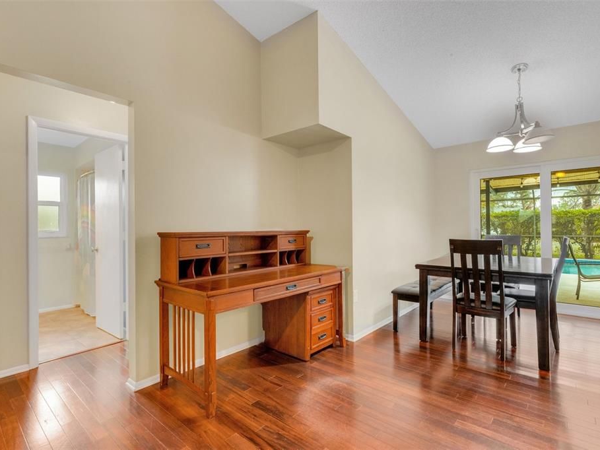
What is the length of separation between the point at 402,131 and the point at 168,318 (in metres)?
3.64

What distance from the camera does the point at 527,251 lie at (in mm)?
4433

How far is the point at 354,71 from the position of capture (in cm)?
341

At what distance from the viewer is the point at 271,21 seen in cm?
315

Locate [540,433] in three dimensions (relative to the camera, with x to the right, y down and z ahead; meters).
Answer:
(1.39, 1.20, 1.82)

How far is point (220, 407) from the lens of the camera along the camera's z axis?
84.3 inches

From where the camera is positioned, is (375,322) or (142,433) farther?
(375,322)

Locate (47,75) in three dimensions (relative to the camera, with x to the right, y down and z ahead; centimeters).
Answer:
(-162, -96, 205)

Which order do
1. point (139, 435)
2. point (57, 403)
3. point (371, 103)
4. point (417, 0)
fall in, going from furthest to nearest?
1. point (371, 103)
2. point (417, 0)
3. point (57, 403)
4. point (139, 435)

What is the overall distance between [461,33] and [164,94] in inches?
106

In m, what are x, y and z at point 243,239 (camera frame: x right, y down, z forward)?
(-0.54, 0.14, 3.09)

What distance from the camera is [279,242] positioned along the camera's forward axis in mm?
3158

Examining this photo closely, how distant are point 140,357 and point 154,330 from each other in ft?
0.68

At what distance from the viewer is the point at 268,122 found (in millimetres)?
3367

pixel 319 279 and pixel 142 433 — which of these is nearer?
pixel 142 433

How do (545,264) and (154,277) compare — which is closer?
(154,277)

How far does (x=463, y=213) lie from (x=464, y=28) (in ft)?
9.25

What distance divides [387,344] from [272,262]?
1.43 metres

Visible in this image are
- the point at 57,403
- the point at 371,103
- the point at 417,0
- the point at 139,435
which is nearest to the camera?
the point at 139,435

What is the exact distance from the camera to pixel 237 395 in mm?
2287

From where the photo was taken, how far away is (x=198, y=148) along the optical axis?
283 cm

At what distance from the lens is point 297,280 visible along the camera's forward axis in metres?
2.71

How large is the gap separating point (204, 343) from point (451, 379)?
6.21 feet
